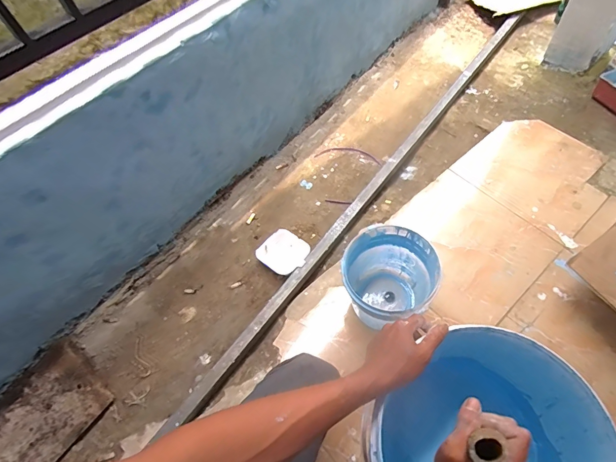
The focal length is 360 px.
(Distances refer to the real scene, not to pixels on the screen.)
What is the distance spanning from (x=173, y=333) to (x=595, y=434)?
87.8 cm

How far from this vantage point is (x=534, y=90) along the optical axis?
1305mm

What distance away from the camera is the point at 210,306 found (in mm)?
986

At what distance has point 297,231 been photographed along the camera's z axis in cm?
108.2

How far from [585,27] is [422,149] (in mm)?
723

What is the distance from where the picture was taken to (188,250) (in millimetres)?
1093

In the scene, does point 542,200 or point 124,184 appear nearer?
point 124,184

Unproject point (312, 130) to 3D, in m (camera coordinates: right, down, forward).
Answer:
(0.018, -0.368, 1.325)

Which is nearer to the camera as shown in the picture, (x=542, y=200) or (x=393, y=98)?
(x=542, y=200)

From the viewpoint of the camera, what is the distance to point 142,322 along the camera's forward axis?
99.5cm

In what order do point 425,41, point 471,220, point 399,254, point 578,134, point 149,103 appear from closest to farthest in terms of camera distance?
point 149,103
point 399,254
point 471,220
point 578,134
point 425,41

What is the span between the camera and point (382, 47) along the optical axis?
4.738ft

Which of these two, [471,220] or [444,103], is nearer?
[471,220]

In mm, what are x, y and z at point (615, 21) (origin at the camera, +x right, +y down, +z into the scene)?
(1028, -700, 1139)

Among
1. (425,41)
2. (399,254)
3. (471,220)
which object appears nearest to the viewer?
(399,254)

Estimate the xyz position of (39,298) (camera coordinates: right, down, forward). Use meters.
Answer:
(-0.597, 0.150, 0.857)

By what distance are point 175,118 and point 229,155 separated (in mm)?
227

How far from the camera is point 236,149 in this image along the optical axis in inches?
43.24

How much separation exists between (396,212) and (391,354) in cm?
64.3

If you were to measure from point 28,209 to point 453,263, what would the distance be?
38.07 inches

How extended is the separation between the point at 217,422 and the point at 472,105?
4.345 feet

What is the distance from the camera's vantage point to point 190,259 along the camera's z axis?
1.07 meters

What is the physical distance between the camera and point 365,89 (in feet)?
4.61
